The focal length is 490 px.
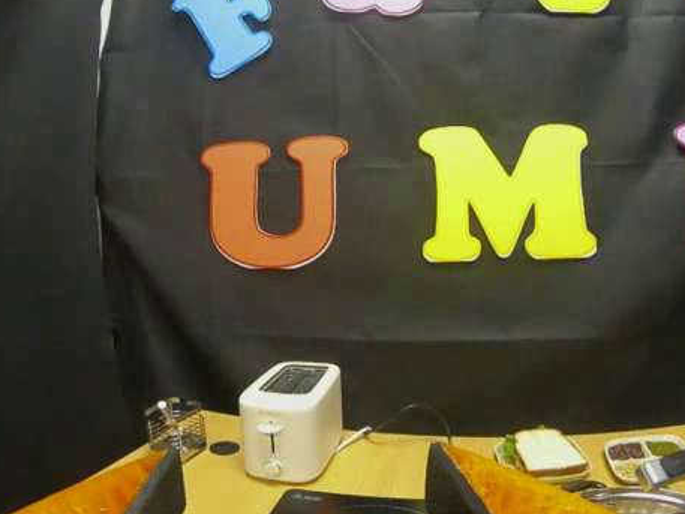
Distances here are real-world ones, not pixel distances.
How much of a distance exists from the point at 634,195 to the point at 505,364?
1.491 ft

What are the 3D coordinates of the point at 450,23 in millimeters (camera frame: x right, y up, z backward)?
(237, 561, -889)

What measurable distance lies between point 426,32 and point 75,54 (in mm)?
799

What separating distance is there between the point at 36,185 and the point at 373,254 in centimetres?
71.0

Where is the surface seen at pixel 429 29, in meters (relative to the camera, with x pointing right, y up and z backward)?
(0.191, 0.545, -0.898)

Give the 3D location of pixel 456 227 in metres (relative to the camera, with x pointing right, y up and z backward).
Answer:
(0.218, 0.064, -0.896)

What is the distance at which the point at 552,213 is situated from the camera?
85.7cm

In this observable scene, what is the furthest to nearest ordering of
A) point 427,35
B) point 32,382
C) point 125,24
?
point 125,24
point 427,35
point 32,382

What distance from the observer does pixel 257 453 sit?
2.101 ft

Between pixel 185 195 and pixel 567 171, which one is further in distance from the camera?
pixel 185 195

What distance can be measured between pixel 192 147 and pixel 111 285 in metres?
0.407

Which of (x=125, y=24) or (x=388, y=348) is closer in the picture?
(x=388, y=348)

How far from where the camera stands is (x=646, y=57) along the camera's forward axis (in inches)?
31.29

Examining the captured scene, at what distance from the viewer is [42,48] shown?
0.810m

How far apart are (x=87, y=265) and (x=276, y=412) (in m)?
0.606

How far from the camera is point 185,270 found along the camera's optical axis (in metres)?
0.989

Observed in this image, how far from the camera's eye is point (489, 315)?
87.3cm

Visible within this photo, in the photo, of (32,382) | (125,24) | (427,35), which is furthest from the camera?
(125,24)

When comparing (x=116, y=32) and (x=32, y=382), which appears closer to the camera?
(x=32, y=382)

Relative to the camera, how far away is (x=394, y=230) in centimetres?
91.6

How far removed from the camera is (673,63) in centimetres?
77.6

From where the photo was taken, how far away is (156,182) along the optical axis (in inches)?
39.43

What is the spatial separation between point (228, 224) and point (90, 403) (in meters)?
0.559
